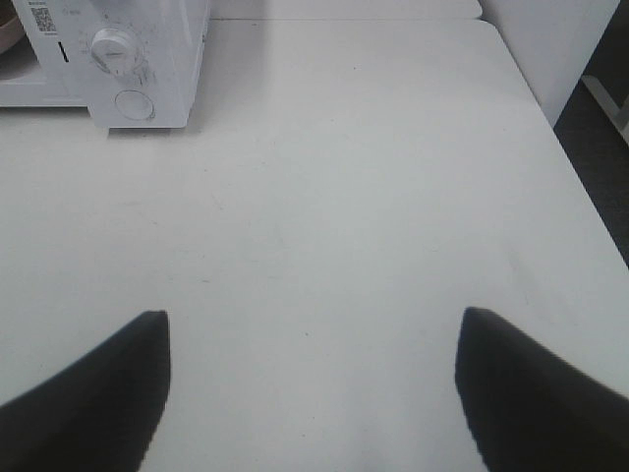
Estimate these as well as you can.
* **depth at pixel column 532, row 214:** 47 centimeters
* **spatial distance pixel column 31, row 217 to pixel column 452, row 68:** 50 centimeters
* **pixel column 295, row 443-to-pixel column 452, row 68 depth gap:** 29 centimeters
* **pixel column 295, row 443 → pixel column 76, row 335 length:** 18 centimeters
* **nearer of pixel column 363, row 378 and pixel column 31, row 217:** pixel column 363, row 378
* **pixel column 76, row 335 camera depth:** 38 centimeters
* **camera-to-pixel column 472, row 190 distance:** 49 centimeters
